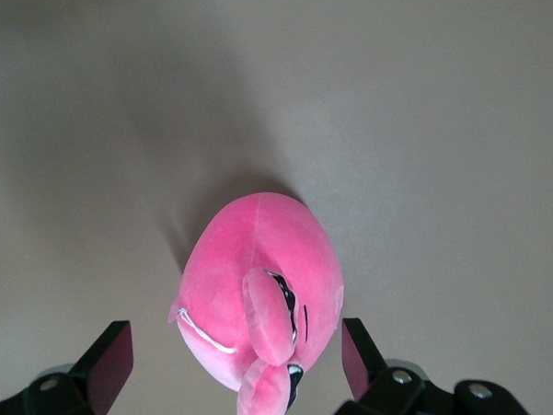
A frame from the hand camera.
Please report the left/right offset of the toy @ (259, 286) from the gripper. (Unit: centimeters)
1.0 cm to the right
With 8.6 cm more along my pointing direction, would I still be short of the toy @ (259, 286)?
no
